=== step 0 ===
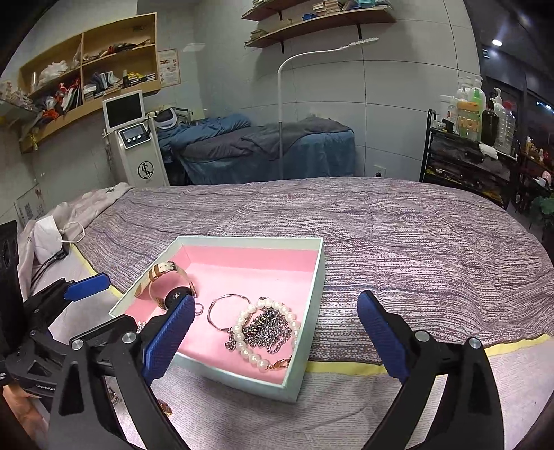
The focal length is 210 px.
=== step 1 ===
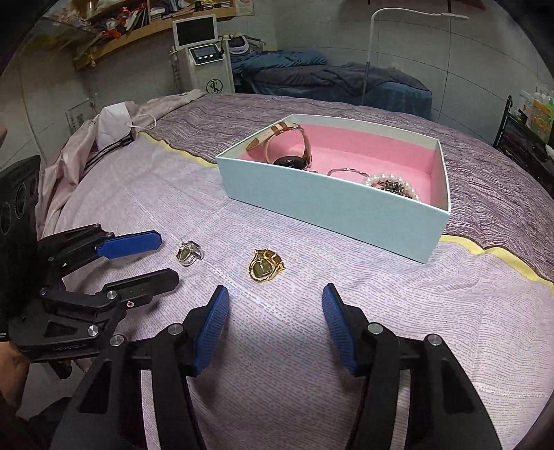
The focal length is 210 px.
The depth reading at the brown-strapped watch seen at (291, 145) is 28.3 centimeters.
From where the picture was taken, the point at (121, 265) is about 16.5 centimeters away.
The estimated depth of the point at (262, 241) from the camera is 16.8 centimeters.
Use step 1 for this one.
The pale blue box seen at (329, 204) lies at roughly 14.9 centimeters from the camera.
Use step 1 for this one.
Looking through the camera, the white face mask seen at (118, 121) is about 35.6 centimeters away.
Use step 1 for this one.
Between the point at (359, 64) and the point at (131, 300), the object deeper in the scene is the point at (359, 64).
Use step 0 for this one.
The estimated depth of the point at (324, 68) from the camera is 111.1 centimeters.
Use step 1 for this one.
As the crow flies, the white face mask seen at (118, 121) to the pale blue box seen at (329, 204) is 53.6 centimeters.
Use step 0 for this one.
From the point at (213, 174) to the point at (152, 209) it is 88.0 centimeters.
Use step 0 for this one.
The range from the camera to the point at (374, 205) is 33.5 centimeters.
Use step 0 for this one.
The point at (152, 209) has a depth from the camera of 49.7 centimeters.
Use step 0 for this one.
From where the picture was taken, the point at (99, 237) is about 40.6 centimeters away.
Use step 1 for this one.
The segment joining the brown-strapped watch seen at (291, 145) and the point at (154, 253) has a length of 22.4 centimeters.
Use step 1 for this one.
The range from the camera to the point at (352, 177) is 21.8 centimeters.
